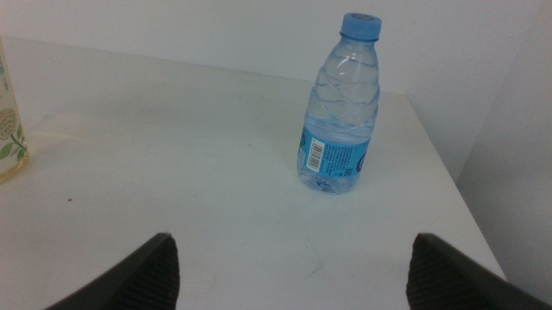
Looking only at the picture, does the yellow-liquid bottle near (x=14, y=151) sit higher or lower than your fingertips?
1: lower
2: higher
2
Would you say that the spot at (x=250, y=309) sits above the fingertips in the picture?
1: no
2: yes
1
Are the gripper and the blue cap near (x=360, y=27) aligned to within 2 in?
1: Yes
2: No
2
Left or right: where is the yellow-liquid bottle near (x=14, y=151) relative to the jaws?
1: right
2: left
2
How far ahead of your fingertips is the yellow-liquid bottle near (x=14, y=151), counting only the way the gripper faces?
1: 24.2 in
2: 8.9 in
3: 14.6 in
2
